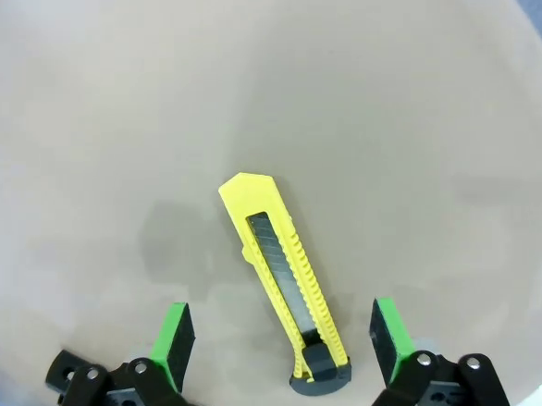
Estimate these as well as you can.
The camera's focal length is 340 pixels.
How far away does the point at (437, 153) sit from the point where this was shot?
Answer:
about 13.6 cm
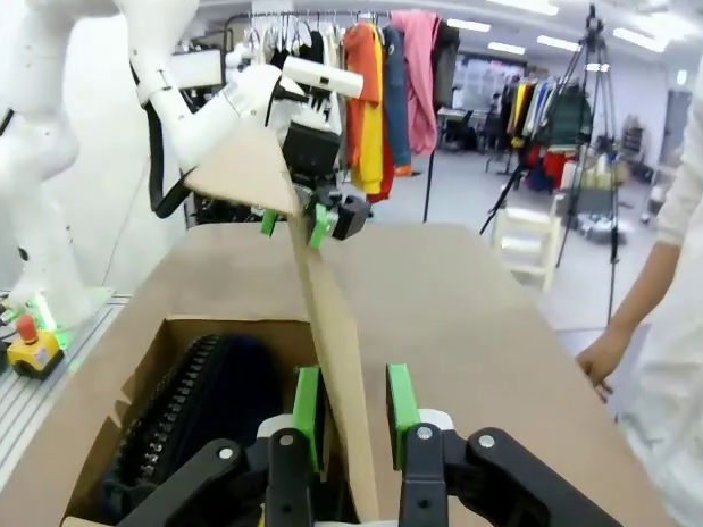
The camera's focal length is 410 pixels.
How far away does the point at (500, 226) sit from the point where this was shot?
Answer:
about 240.8 cm
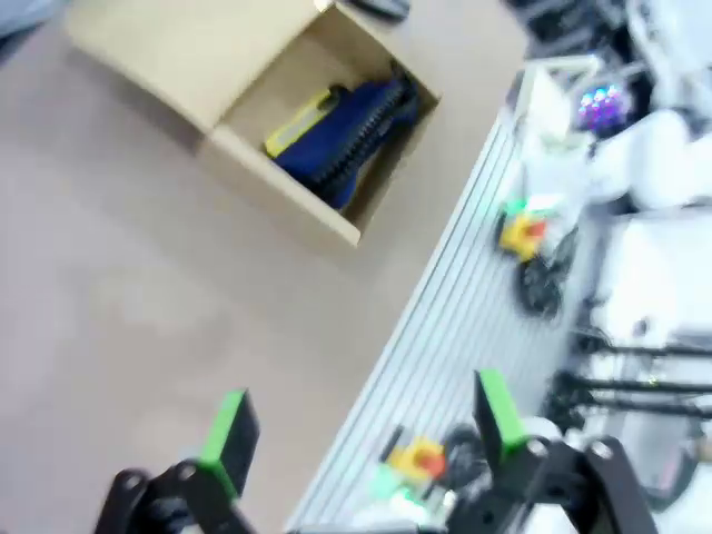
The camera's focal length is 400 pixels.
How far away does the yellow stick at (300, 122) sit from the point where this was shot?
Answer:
about 46.2 cm
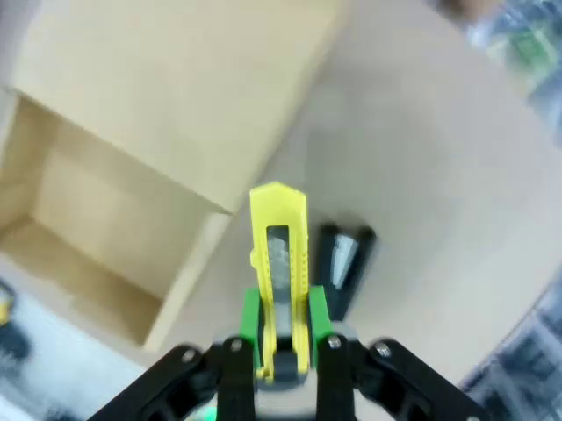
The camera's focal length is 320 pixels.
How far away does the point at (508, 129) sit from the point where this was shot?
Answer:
about 29.4 cm
